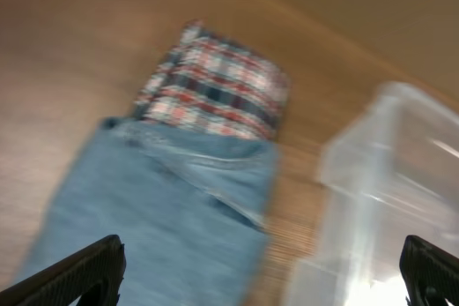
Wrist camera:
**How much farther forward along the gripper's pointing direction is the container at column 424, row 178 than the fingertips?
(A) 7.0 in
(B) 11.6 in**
B

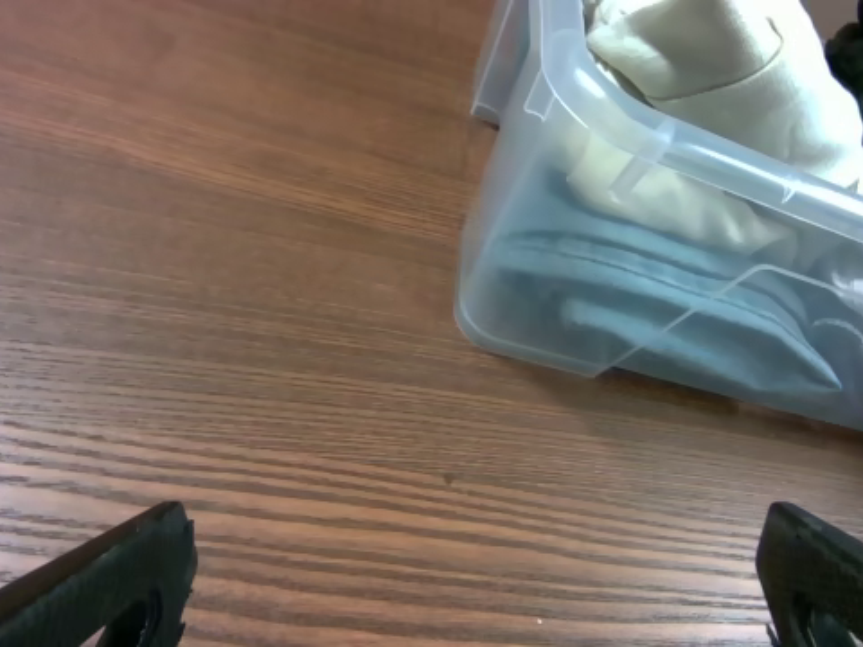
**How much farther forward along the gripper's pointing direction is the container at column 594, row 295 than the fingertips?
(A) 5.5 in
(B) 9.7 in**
A

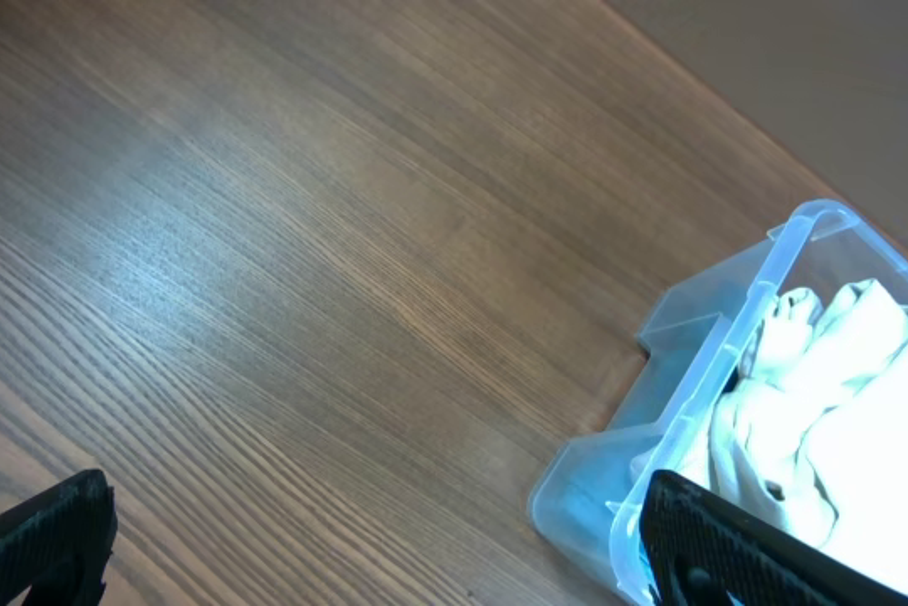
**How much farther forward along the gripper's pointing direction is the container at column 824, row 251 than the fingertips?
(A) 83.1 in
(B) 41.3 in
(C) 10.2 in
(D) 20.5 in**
C

